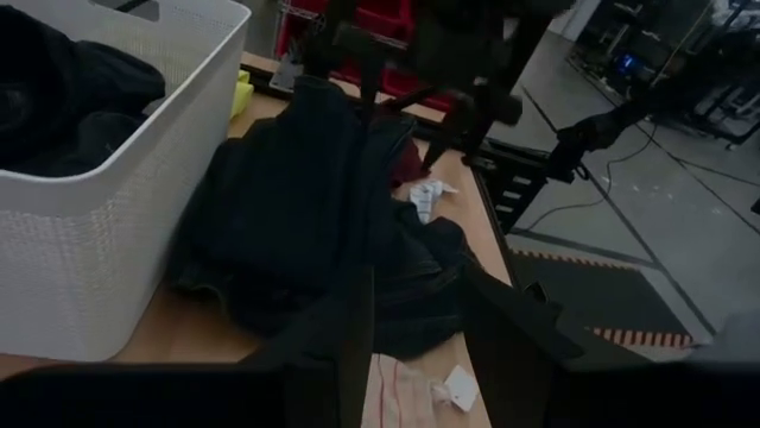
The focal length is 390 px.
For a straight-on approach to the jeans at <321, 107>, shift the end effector 90 mm left and 20 mm up.
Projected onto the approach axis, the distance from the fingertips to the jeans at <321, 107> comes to 410 mm.
